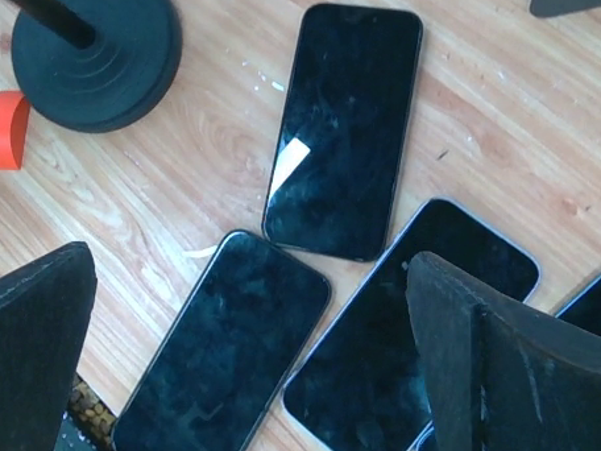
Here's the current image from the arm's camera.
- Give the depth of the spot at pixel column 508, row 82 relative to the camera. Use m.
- Around 0.319 m.
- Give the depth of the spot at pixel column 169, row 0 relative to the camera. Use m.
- The spot at pixel column 169, row 0 sits about 0.342 m away.
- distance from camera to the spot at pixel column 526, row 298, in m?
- 0.308 m, roughly.
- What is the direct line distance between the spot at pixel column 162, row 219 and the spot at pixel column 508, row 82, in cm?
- Around 21.6 cm, point to point.
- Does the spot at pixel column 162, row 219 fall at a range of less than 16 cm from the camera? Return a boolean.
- False
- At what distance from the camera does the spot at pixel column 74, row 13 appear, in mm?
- Around 314 mm.
